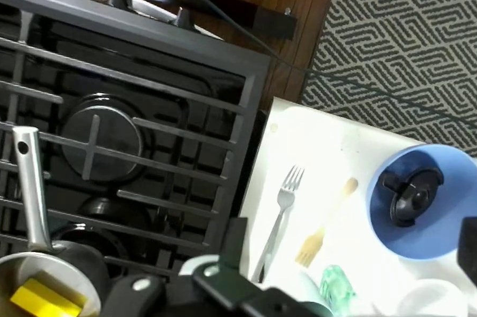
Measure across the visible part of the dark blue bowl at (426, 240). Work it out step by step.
Actual size ≈ 18.0 cm
Edge pixels: (386, 247), (462, 151)
Size in the image = sqrt((462 - 386)^2 + (247 - 151)^2) = 122 px
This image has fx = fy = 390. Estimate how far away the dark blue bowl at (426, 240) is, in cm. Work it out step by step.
Depth = focal length * actual size / size in the image = 390 * 18.0 / 122 = 57.5 cm
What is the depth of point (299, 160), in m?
0.587
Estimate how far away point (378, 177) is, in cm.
54.5
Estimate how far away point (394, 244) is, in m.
0.574
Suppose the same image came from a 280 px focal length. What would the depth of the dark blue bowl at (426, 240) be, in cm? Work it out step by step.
Depth = focal length * actual size / size in the image = 280 * 18.0 / 122 = 41.3 cm
